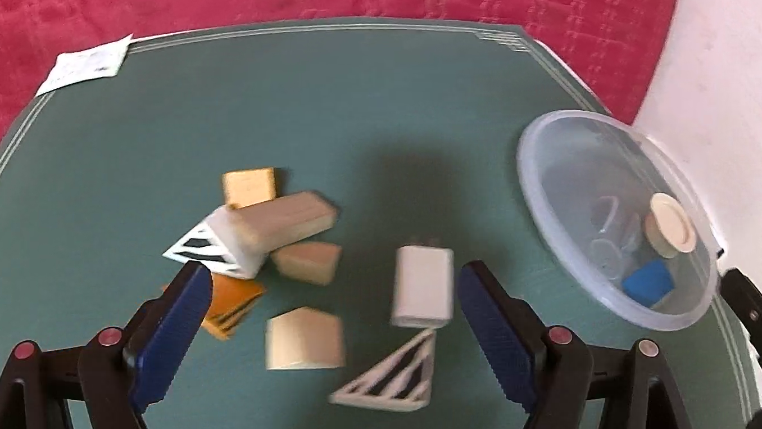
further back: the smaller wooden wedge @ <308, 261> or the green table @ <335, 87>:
The green table.
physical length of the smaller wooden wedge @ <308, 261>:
4 cm.
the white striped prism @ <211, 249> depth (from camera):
18 cm.
